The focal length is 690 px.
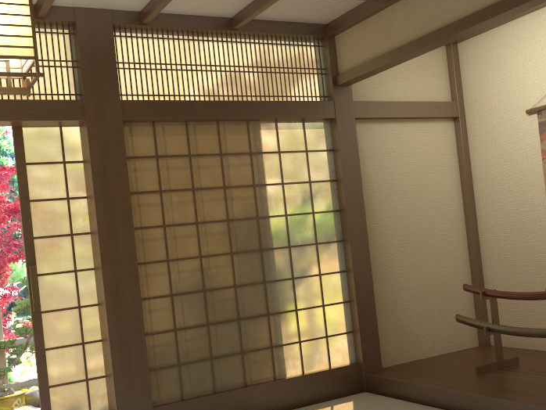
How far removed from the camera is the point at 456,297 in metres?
6.23

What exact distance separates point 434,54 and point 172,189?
2870 mm

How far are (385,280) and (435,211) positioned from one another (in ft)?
2.74

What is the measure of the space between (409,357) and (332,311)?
2.87ft

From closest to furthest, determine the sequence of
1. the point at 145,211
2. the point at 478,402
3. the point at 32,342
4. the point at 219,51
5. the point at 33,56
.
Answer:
1. the point at 33,56
2. the point at 478,402
3. the point at 145,211
4. the point at 219,51
5. the point at 32,342

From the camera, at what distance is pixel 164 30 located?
201 inches

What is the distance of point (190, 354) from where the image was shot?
4954 millimetres

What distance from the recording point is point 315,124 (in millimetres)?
5686

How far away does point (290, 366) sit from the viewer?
535cm

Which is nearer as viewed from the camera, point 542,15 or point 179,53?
point 179,53

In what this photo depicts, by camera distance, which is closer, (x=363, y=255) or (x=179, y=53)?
(x=179, y=53)

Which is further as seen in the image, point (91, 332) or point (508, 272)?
point (508, 272)

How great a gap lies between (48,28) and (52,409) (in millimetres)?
2557

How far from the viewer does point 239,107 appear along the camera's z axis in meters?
5.26

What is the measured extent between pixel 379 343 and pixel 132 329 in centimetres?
217

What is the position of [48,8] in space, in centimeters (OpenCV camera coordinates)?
(-142, -125, 444)

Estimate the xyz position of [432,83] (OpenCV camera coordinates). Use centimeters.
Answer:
(143, -109, 633)

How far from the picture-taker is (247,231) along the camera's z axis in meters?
5.28

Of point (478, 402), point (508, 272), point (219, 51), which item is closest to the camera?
point (478, 402)

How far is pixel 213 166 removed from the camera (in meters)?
5.20

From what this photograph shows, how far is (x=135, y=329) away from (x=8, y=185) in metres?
3.54

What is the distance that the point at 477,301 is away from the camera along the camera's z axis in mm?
6295

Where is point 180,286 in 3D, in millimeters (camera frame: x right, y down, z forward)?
(-669, 590, 4972)
